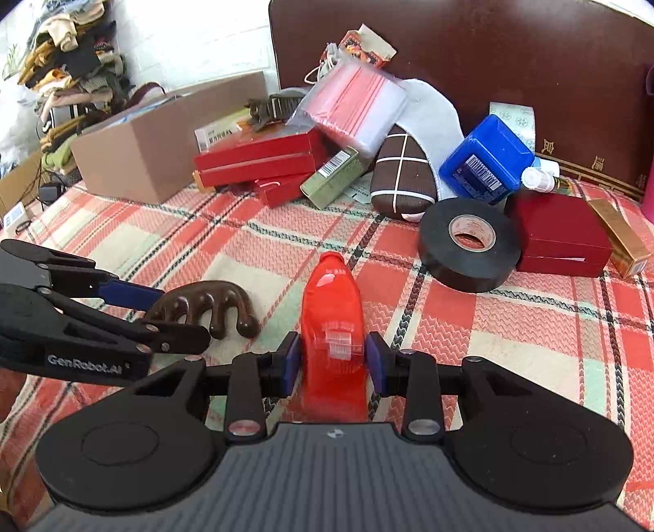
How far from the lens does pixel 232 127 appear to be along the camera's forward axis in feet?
1.231

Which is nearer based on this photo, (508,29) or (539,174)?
(539,174)

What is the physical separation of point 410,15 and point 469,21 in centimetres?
7.3

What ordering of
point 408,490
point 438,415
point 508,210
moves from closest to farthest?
1. point 408,490
2. point 438,415
3. point 508,210

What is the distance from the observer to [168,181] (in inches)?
13.29

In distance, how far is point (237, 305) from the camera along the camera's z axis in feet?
0.631

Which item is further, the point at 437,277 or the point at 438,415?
the point at 437,277

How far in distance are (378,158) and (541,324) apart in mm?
199

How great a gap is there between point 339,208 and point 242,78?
30.1cm

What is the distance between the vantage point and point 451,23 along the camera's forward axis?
10.05 inches

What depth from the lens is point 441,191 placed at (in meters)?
0.240

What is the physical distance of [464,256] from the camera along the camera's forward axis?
0.191m

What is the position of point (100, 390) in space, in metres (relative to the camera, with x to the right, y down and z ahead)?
(-0.162, 0.087, 0.151)

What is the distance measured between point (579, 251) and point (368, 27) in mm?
348

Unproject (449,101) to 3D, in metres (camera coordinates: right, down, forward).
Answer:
(0.143, -0.203, 0.324)

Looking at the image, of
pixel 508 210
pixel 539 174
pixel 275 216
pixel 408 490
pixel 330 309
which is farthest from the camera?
pixel 275 216

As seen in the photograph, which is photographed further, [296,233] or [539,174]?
[296,233]

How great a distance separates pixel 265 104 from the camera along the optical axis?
1.026 ft

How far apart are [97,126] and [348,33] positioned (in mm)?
496

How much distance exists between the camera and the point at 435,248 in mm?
198

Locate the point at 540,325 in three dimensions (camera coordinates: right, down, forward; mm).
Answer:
(130, 39, 160)

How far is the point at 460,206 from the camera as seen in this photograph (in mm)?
218

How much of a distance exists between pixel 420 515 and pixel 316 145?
0.925 ft
